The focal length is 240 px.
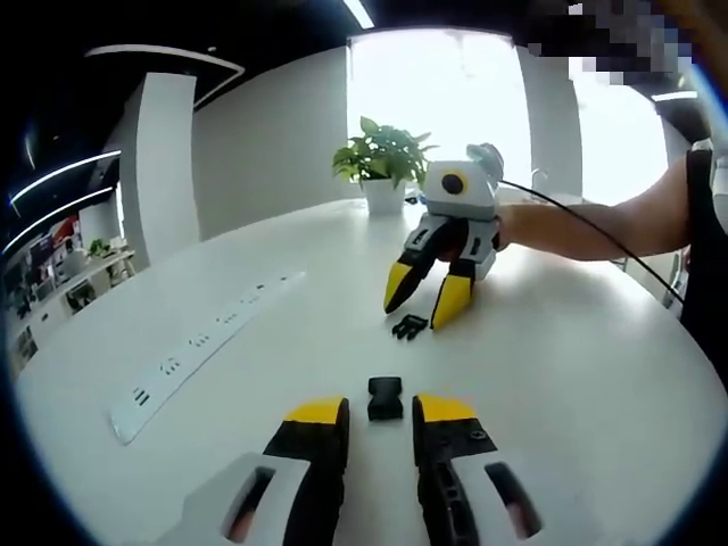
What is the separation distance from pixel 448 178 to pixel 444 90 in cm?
234.1

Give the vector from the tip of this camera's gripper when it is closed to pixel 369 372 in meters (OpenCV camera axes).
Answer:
(-0.001, 0.006, 0.026)

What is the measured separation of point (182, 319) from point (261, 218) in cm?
245.9

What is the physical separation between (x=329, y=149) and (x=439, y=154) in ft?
3.438

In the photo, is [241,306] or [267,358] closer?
[267,358]

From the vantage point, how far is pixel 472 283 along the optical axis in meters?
0.195

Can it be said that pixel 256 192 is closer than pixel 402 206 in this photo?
No

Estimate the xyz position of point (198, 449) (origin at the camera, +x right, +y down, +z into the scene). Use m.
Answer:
(-0.099, 0.093, 0.083)

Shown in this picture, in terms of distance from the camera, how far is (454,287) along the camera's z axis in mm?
191

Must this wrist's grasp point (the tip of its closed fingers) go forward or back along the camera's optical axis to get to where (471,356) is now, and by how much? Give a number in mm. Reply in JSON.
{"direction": "forward", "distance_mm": 32}

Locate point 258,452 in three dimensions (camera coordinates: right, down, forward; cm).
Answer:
(-6.0, 8.7, 9.2)

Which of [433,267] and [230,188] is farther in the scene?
[230,188]

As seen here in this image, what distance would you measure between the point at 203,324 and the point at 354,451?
0.204 metres

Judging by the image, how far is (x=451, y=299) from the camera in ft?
0.619

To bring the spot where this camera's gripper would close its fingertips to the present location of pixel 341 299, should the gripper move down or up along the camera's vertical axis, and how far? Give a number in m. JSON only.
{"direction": "up", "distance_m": 0.036}

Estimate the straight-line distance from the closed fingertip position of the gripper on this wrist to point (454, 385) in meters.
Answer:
0.054

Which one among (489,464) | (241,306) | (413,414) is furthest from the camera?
(241,306)

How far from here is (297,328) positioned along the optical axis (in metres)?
0.201

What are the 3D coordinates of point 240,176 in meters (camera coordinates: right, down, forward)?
(-1.449, -1.169, 2.123)

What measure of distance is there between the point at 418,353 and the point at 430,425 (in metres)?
0.088

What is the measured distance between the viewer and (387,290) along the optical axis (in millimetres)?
218

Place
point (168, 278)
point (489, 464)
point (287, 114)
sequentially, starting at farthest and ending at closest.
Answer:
point (287, 114) > point (168, 278) > point (489, 464)

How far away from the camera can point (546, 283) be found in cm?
25.5

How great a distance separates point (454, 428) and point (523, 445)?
57 mm

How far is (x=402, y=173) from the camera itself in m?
0.712

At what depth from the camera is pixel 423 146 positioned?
785 millimetres

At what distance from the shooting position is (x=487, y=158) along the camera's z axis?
189mm
